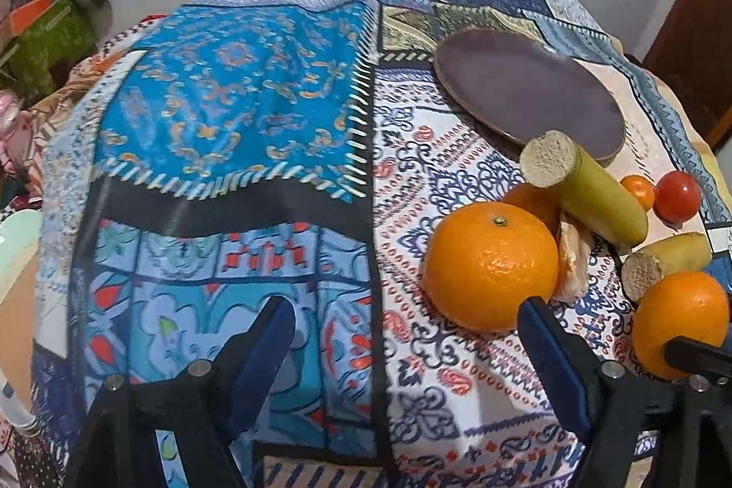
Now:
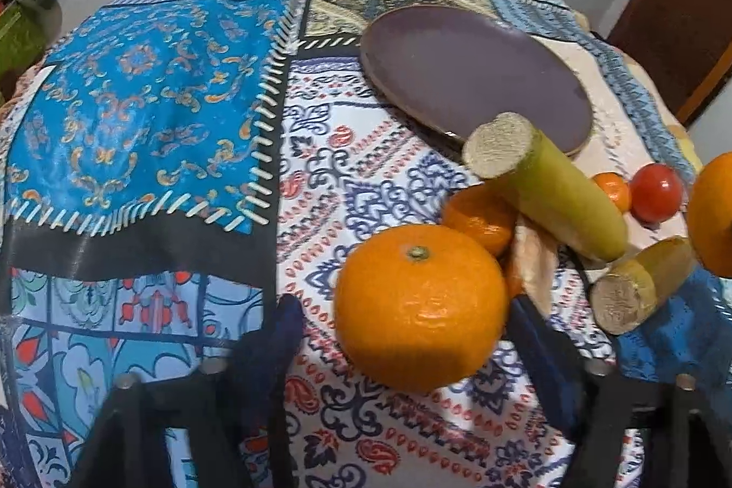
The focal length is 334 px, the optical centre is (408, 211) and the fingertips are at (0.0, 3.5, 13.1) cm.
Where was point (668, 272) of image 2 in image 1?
[686, 256]
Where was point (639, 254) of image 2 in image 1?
[660, 241]
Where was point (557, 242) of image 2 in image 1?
[592, 234]
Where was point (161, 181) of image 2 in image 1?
[270, 154]
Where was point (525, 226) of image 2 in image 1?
[566, 220]
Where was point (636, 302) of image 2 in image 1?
[658, 274]
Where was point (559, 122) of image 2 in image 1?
[596, 133]
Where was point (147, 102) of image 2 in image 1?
[248, 91]
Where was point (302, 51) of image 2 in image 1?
[383, 62]
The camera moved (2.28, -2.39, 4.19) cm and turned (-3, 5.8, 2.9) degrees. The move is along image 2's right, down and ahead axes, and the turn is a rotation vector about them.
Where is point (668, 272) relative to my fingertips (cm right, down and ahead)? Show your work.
Match in image 1: (686, 256)
Lens distortion: too large to triangulate
Depth by eye: about 15.3 cm
Right of the camera: about 15.6 cm
Down from the camera: about 3.6 cm
Offset = (right, down, depth) - fingertips = (15.6, 3.6, 15.3) - (0.0, 3.5, 13.1) = (15.6, 0.1, 2.2) cm
Between the fingers? no
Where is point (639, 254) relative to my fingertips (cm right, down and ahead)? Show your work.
Match in image 1: (660, 241)
Lens distortion: too large to triangulate
Depth by eye: about 16.2 cm
Right of the camera: about 13.7 cm
Down from the camera: about 2.6 cm
Offset = (right, down, depth) - fingertips = (13.7, 2.6, 16.2) - (0.0, 3.5, 13.1) = (13.7, -0.9, 3.1) cm
Between the fingers? no
